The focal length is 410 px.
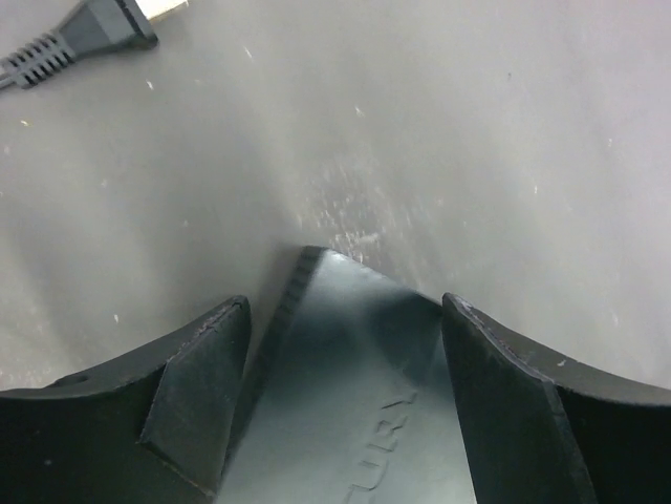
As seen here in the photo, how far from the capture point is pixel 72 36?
116mm

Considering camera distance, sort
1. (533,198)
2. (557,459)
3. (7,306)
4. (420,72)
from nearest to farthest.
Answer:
(557,459) < (7,306) < (420,72) < (533,198)

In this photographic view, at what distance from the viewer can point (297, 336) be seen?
0.431ft

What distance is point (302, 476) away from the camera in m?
0.13

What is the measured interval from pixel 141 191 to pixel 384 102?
0.331 feet

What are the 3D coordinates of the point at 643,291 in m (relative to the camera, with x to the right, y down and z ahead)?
(0.171, 0.022, 0.229)

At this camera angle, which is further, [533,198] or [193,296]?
[533,198]

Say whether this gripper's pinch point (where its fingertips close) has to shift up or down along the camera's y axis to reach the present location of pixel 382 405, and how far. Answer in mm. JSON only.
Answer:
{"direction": "down", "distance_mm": 35}

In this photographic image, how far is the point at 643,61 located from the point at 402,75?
152mm

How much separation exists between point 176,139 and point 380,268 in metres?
0.09

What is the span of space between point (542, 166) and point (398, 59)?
9.0cm

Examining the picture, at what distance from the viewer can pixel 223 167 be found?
0.15 meters

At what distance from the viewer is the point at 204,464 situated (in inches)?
4.11

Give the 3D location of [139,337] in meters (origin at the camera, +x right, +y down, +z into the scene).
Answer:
(-0.070, 0.029, 0.141)

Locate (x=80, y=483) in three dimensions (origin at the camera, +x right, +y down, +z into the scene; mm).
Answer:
(-39, 35, 61)

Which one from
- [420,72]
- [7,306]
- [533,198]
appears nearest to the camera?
[7,306]

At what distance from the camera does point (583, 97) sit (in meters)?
0.21

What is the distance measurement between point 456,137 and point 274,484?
0.15 m

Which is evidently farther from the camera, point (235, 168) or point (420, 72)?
point (420, 72)

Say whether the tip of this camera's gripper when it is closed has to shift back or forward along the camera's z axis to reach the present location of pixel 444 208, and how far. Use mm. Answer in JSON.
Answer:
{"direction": "forward", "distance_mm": 33}

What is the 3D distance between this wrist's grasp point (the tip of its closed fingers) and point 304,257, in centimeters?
2.3

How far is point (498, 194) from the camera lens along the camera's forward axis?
0.630ft

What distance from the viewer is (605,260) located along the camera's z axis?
21.8 centimetres

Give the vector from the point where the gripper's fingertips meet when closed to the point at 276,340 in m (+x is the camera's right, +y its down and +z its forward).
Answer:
(-0.023, 0.010, -0.013)

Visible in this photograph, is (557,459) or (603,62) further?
(603,62)

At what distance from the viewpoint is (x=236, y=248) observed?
151 mm

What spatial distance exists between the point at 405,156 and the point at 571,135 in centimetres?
9.8
